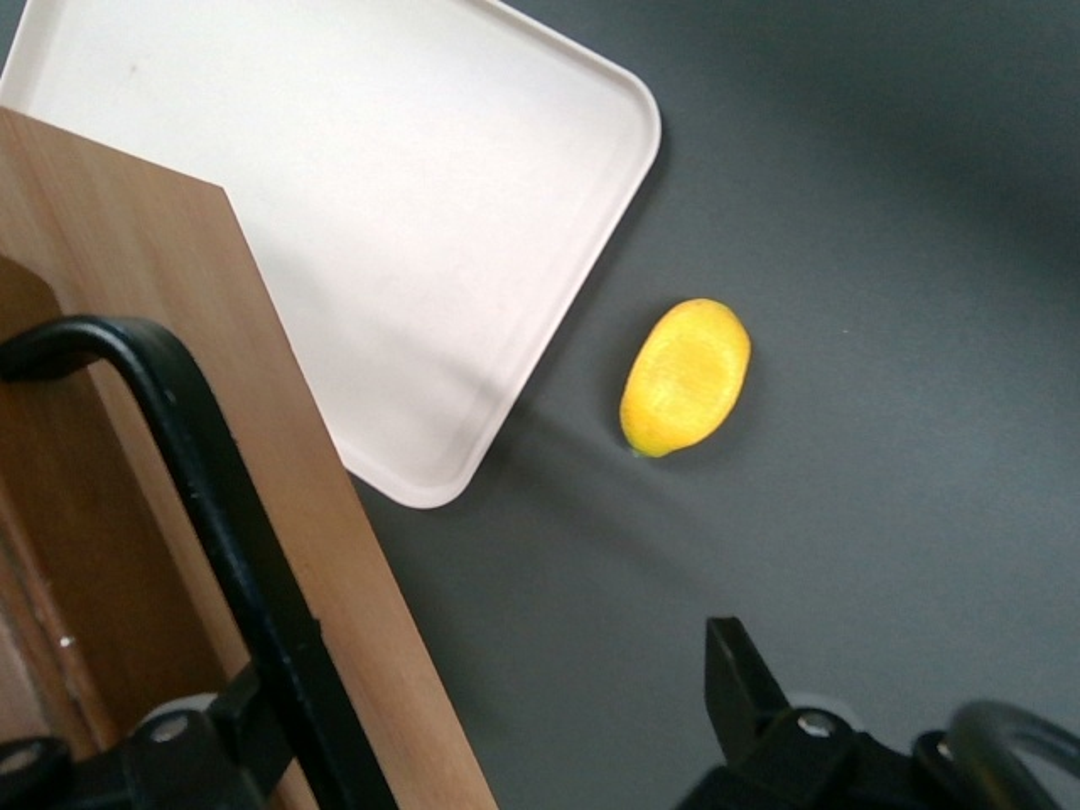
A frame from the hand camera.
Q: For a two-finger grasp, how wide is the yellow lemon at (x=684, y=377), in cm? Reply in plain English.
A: The estimated width of the yellow lemon at (x=684, y=377) is 5.4 cm.
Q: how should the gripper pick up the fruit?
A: gently, across its narrower sides
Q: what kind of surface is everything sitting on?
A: It's a plain, dark grey flat surface.
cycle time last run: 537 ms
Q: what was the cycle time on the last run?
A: 537 ms
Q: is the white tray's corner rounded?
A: yes, it's rounded
